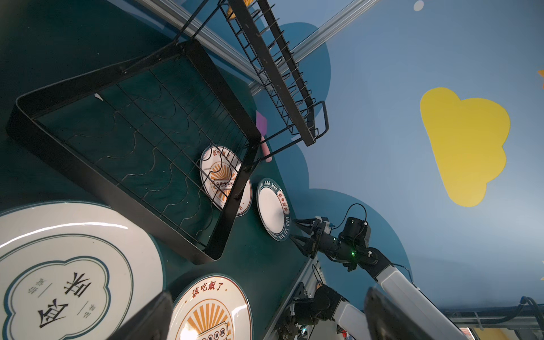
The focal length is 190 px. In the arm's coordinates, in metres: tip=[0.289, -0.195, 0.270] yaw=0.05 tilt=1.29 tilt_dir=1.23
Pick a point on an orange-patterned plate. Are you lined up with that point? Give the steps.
Orange-patterned plate: pixel (212, 312)
Going straight down, the gripper lands at: (86, 322)
Offset right in the image ~ 0.182 m
Offset up in the image ~ 0.020 m
Image right, in the arm's axes = (cos(yaw), sin(yaw)) = (cos(0.05), sin(0.05)) = (0.999, 0.050)
Image up, in the arm's axes = (-sin(yaw), cos(yaw)) = (-0.050, 0.999)
Move = offset right * image right + offset up * image up = 0.182 * (0.999, 0.050) + 0.020 * (-0.050, 0.999) = (0.181, 0.029) m
New position = tip + move = (0.289, -0.195) + (0.181, 0.029) = (0.470, -0.166) m
Length of the move = sqrt(0.181**2 + 0.029**2) = 0.183 m
Lined up (within 0.02 m)? 0.183 >= 0.02, so no
